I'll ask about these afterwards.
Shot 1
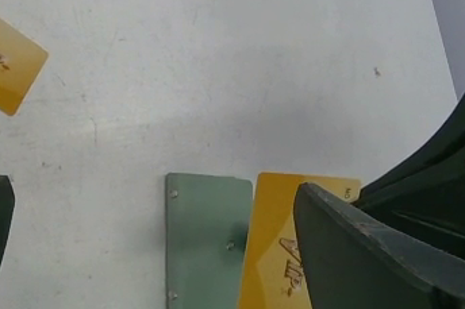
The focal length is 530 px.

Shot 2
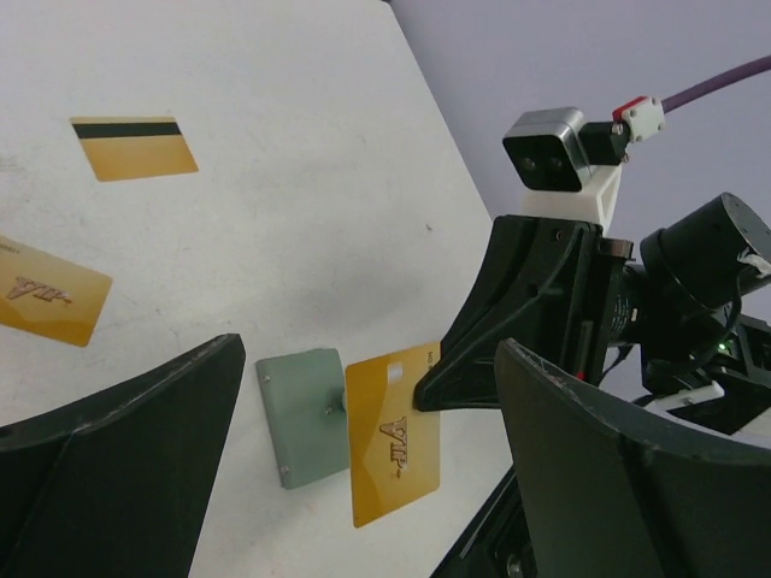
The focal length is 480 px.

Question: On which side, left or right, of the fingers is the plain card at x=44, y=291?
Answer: Left.

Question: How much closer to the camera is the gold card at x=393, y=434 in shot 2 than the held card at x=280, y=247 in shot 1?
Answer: 4.3 centimetres.

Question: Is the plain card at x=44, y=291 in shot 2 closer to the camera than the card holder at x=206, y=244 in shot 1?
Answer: Yep.

